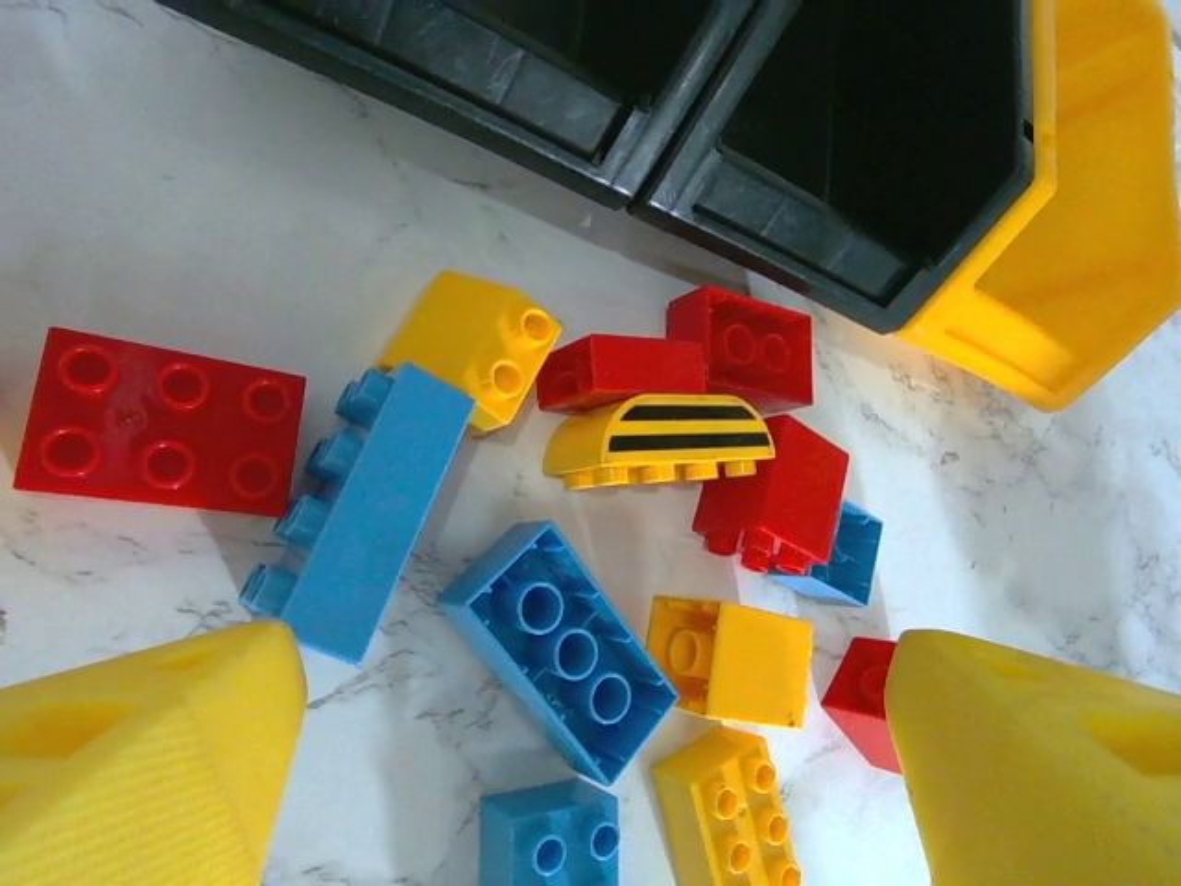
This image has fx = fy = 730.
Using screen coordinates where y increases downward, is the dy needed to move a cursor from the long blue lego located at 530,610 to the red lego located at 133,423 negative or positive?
Negative

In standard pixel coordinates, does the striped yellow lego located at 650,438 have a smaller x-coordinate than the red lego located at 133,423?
No

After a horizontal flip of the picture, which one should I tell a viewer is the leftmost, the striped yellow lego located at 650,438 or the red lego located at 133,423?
The striped yellow lego

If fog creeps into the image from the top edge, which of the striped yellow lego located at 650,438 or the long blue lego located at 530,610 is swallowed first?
The striped yellow lego

